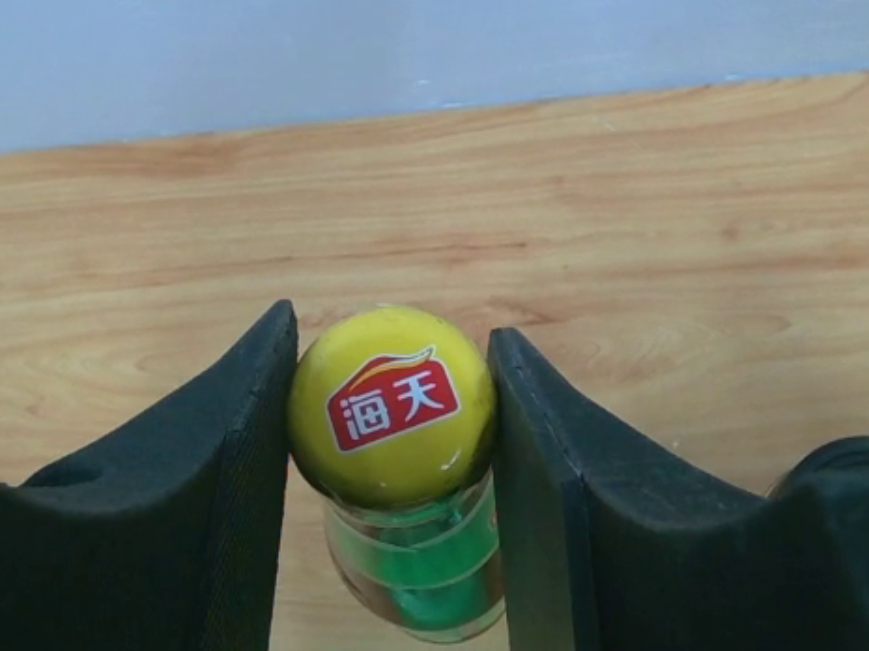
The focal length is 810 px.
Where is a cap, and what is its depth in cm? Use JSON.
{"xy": [393, 390], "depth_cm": 12.1}
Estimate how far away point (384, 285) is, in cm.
41.5
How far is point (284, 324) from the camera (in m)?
0.132
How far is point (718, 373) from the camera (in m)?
0.367
